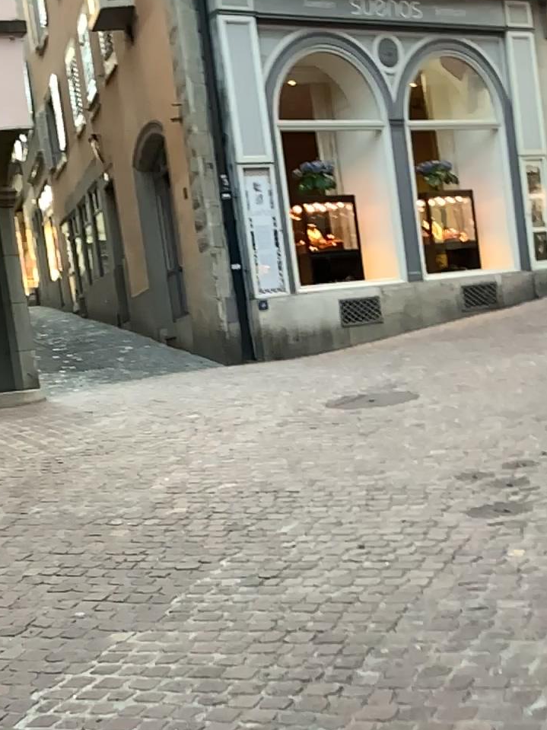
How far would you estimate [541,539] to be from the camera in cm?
490

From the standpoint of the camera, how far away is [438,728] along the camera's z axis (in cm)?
310

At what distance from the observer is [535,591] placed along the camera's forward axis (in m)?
4.21

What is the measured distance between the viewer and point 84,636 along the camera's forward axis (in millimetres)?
4365

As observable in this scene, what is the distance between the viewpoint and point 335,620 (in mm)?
4195
